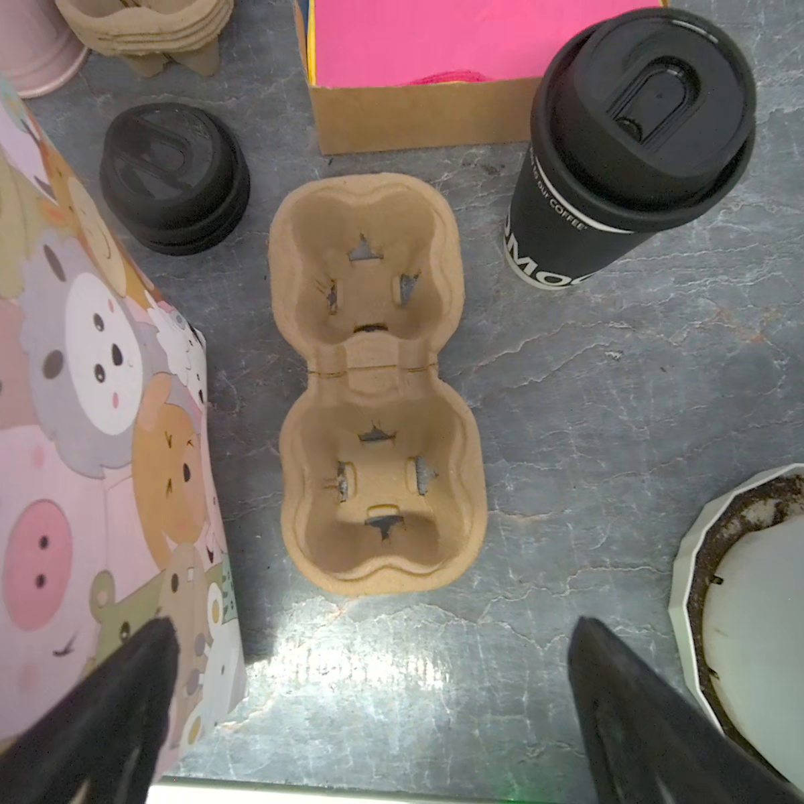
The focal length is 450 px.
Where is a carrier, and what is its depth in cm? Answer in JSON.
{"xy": [376, 417], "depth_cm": 25.7}
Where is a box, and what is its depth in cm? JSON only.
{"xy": [416, 118], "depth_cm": 28.1}
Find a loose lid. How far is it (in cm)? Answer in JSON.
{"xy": [175, 179], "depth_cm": 27.6}
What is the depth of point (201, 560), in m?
0.205
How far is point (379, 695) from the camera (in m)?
0.256
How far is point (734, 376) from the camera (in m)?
0.281
